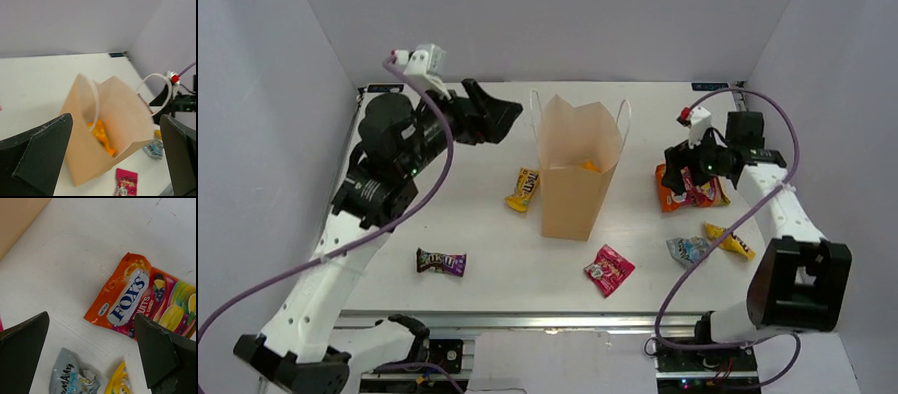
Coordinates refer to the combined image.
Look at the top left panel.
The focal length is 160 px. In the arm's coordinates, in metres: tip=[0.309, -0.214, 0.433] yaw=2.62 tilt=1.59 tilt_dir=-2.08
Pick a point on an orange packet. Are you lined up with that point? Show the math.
Orange packet: at (100, 135)
Going straight down, the gripper lands at: (47, 193)
Offset right in the image ≈ 0.093 m
Offset up in the image ≈ 0.145 m
Image right, in the arm's axes = (cos(yaw), sin(yaw)) = (cos(2.62), sin(2.62)) = (-0.867, 0.498)
Image up, in the arm's axes = (-sin(yaw), cos(yaw)) = (-0.498, -0.867)
Move = offset right × image right + offset up × image up = 0.093 × (-0.867, 0.498) + 0.145 × (-0.498, -0.867) = (-0.153, -0.079) m
Target = tip + move = (0.309, -0.214) + (-0.153, -0.079) = (0.156, -0.293) m
Distance to move = √((-0.153)² + (-0.079)²) = 0.172 m
Lined up (within 0.02 m)? 0.172 ≥ 0.02, so no
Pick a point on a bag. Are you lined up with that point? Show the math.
Bag: at (130, 116)
Going straight down, the gripper lands at: (47, 193)
Offset right in the image ≈ 0.144 m
Offset up in the image ≈ 0.171 m
Image right, in the arm's axes = (cos(yaw), sin(yaw)) = (cos(2.62), sin(2.62)) = (-0.867, 0.498)
Image up, in the arm's axes = (-sin(yaw), cos(yaw)) = (-0.498, -0.867)
Move = offset right × image right + offset up × image up = 0.144 × (-0.867, 0.498) + 0.171 × (-0.498, -0.867) = (-0.210, -0.077) m
Target = tip + move = (0.309, -0.214) + (-0.210, -0.077) = (0.099, -0.291) m
Distance to move = √((-0.210)² + (-0.077)²) = 0.224 m
Lined up (within 0.02 m)? 0.224 ≥ 0.02, so no
